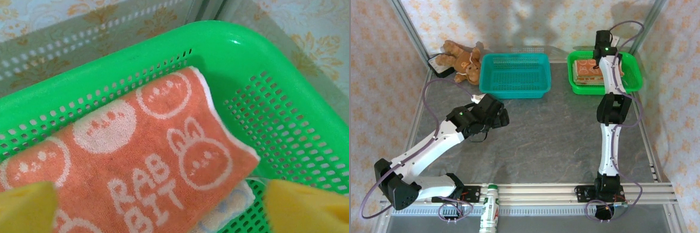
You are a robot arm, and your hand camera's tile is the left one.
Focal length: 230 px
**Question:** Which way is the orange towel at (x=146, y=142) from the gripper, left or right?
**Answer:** left

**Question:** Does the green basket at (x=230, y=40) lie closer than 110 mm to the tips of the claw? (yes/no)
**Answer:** no

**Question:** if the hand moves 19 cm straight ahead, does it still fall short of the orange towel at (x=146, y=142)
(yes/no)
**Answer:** no

